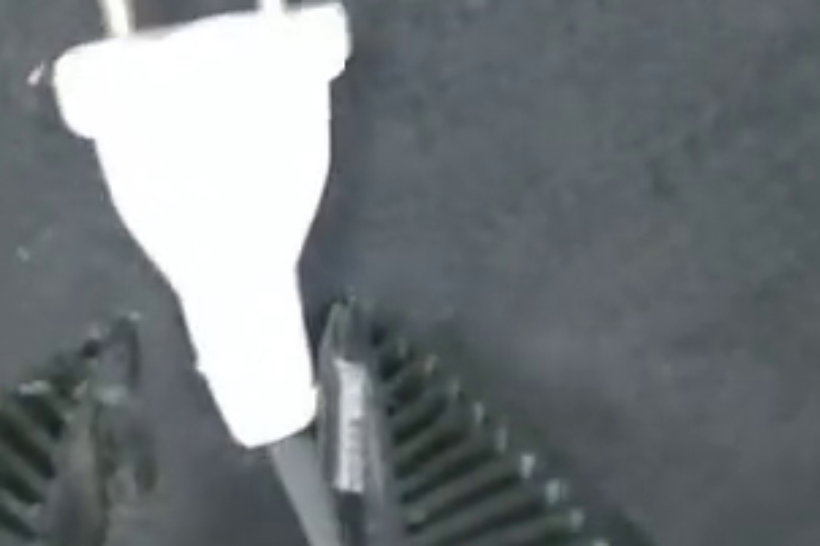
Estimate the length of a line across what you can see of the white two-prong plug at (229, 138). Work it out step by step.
Actual span ≈ 2.4 cm
Endpoints: (69, 124), (329, 148)
Span in the image = √((329 - 69)² + (148 - 124)²) = 261 px
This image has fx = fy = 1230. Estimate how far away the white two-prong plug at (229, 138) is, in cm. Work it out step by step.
Depth = focal length × actual span / span in the image = 1230 × 2.4 / 261 = 11.3 cm
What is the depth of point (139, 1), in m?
0.112
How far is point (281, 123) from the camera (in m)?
0.106
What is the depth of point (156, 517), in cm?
13.8
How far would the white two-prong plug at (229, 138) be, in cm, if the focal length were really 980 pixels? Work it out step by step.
Depth = focal length × actual span / span in the image = 980 × 2.4 / 261 = 9.0 cm
